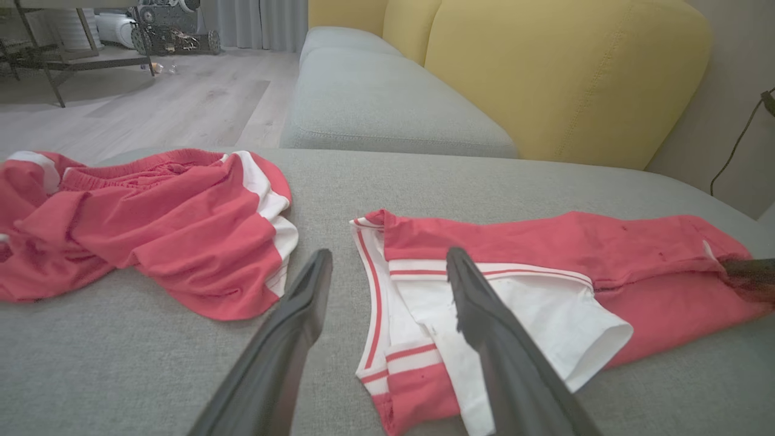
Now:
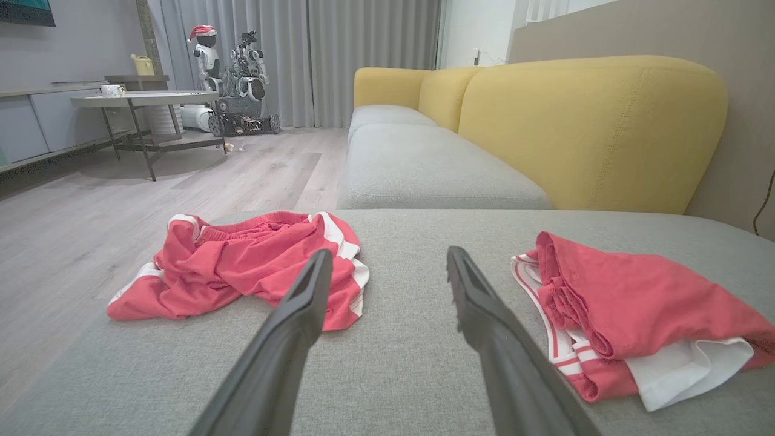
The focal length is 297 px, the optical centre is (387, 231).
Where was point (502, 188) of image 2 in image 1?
[468, 132]
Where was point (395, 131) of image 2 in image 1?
[352, 57]
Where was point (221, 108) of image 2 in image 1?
[146, 19]
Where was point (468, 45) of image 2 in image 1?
out of view
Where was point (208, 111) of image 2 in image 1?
[130, 22]
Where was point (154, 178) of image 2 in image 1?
[62, 103]
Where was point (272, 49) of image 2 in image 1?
out of view
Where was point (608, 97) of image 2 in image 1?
[592, 33]
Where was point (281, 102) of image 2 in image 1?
[221, 16]
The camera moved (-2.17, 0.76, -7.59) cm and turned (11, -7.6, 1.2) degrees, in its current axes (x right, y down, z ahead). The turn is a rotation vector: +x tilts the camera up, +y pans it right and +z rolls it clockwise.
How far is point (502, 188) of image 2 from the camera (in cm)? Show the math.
Same point in image 1: (468, 132)
Lens distortion: small
Corrected for the turn = (468, 132) rotated by (-11, 7.6, -1.2) degrees = (506, 187)
Disparity in x = 506 - 502 = 4 px, too small to triangulate
Depth ≈ 77.1 cm
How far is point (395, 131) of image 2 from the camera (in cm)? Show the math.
Same point in image 1: (352, 57)
Lens distortion: small
Corrected for the turn = (352, 57) rotated by (-11, 7.6, -1.2) degrees = (390, 128)
Disparity in x = 390 - 395 = -5 px, too small to triangulate
Depth ≈ 133.1 cm
